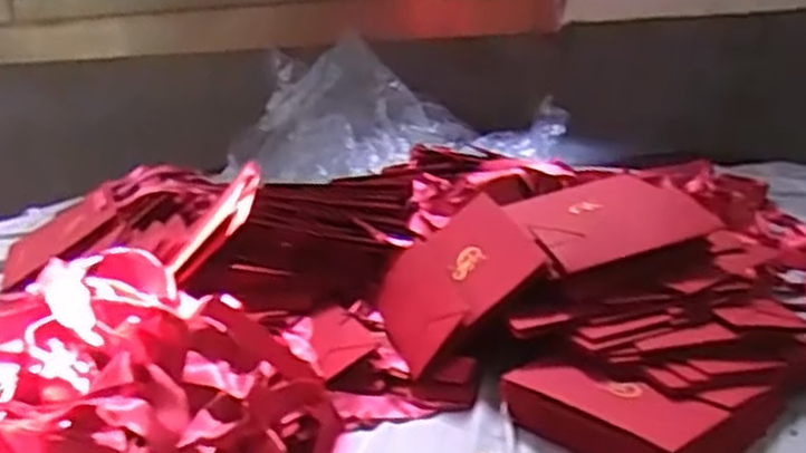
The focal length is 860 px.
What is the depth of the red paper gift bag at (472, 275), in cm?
72.0
